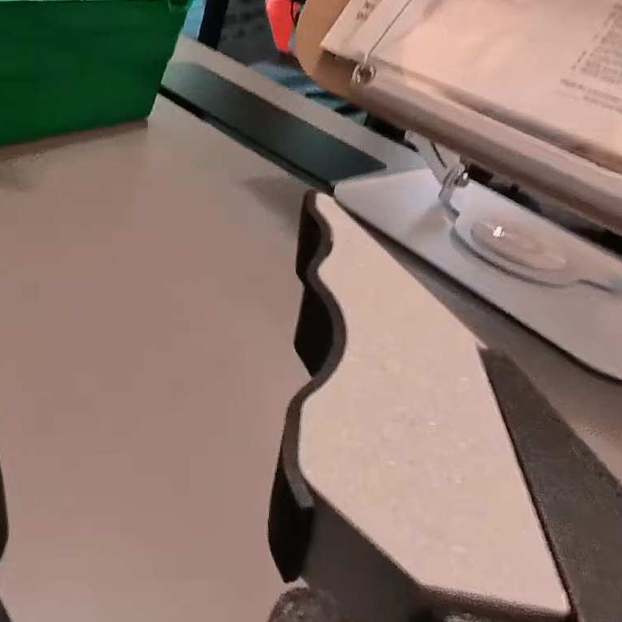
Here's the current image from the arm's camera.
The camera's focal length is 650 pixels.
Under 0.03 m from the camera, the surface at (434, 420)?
No

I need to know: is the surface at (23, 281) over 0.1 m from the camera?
Yes

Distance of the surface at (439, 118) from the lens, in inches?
14.7 in

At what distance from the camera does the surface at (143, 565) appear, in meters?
0.211 m

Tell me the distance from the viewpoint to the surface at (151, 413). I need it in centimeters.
26.3 cm

